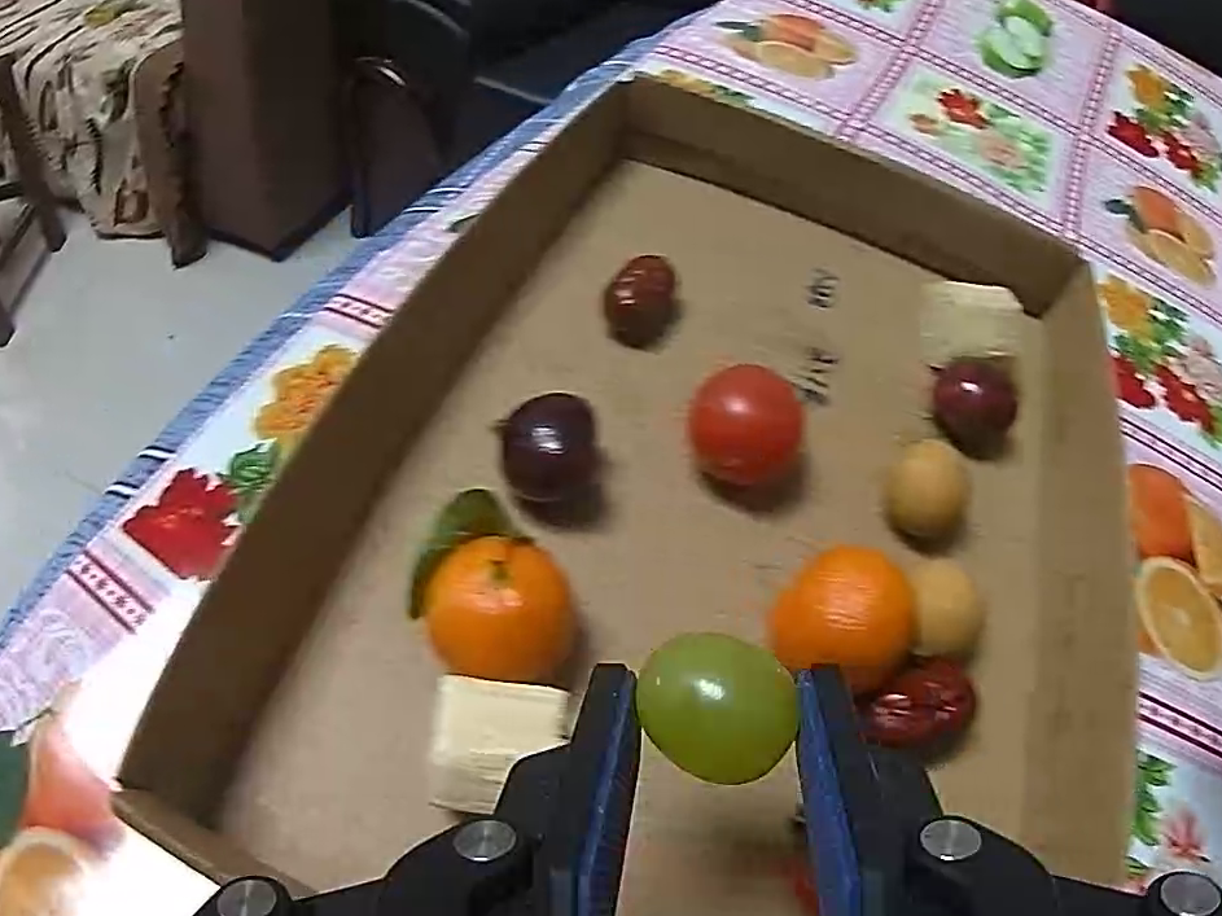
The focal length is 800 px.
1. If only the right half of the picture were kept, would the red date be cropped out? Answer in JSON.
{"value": "no"}
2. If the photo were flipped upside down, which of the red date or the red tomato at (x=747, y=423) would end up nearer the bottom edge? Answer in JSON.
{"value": "the red tomato"}
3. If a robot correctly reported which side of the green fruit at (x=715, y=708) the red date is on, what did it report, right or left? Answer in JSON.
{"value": "right"}
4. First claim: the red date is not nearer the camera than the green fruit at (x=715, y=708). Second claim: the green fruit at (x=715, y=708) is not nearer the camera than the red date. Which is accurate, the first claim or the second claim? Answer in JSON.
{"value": "the first claim"}
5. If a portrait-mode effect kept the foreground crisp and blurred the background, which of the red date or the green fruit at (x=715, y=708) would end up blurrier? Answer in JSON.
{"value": "the red date"}
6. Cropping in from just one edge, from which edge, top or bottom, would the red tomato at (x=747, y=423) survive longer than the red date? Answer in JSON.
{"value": "bottom"}
